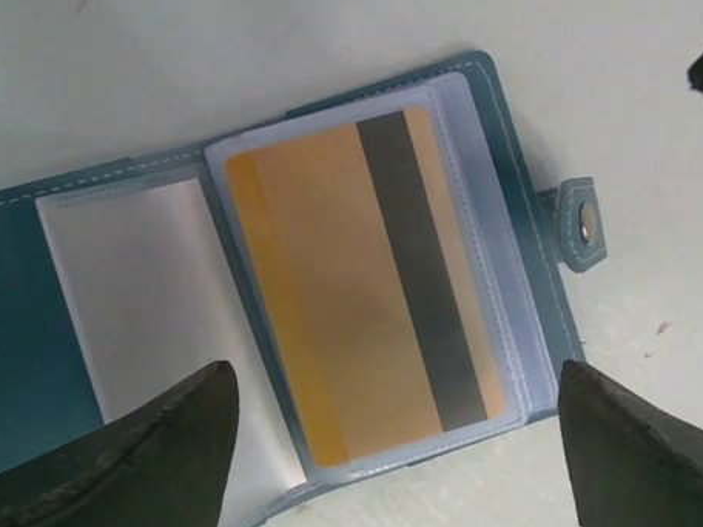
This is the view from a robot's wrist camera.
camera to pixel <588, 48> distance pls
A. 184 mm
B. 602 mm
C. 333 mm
A
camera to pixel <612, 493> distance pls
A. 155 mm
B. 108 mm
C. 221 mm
B
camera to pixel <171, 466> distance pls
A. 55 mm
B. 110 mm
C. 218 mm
B
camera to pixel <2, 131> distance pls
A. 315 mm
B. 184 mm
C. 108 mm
B
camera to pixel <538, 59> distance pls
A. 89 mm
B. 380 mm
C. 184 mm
C
